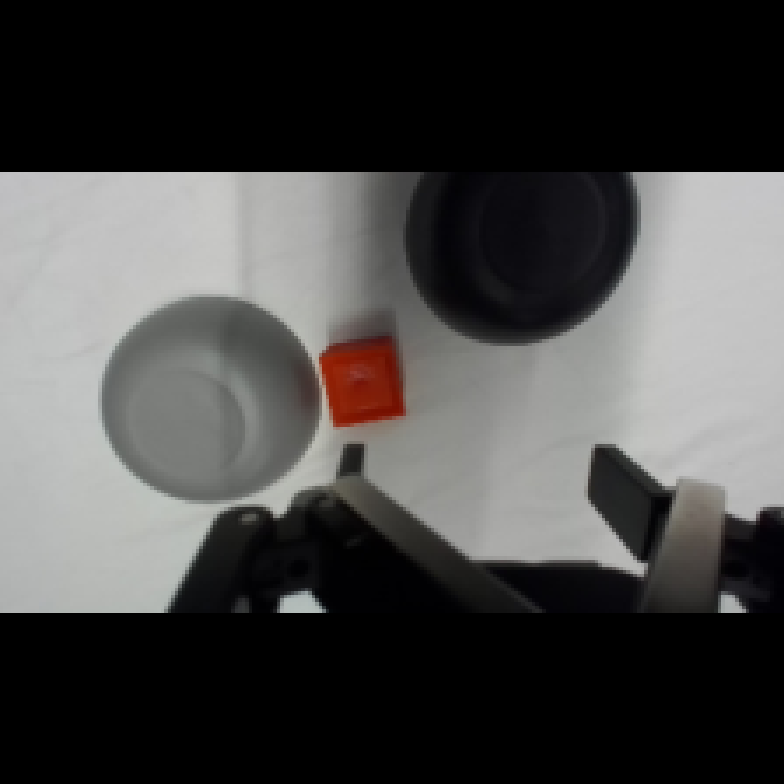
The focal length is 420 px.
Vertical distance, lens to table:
35.2 cm.
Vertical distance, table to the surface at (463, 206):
5.9 cm.
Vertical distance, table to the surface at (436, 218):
4.8 cm.
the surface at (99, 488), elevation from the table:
0.0 cm.
